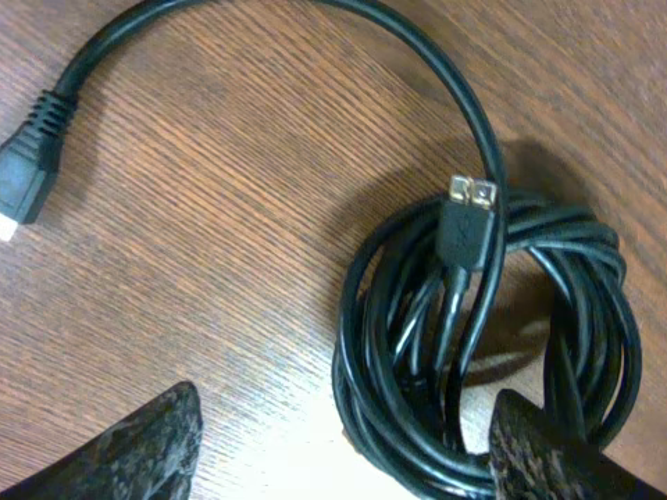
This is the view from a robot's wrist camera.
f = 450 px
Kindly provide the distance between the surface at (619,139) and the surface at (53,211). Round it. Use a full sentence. A string stretched from the surface at (619,139) to the surface at (53,211) would measure 0.20 metres.
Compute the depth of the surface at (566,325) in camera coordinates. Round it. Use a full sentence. Measured from the camera, the surface at (566,325) is 0.16 metres away.
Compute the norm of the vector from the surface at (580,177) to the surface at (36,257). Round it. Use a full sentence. Measured point to point, the surface at (580,177) and the surface at (36,257) are 0.19 metres apart.
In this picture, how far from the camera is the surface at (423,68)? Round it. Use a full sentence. The surface at (423,68) has a depth from the camera of 0.15 metres.
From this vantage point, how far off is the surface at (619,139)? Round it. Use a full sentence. The camera is separated from the surface at (619,139) by 0.16 metres.
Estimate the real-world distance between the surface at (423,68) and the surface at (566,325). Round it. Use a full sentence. The distance separating the surface at (423,68) and the surface at (566,325) is roughly 0.11 metres.
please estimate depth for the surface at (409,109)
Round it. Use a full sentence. The surface at (409,109) sits 0.15 metres from the camera.
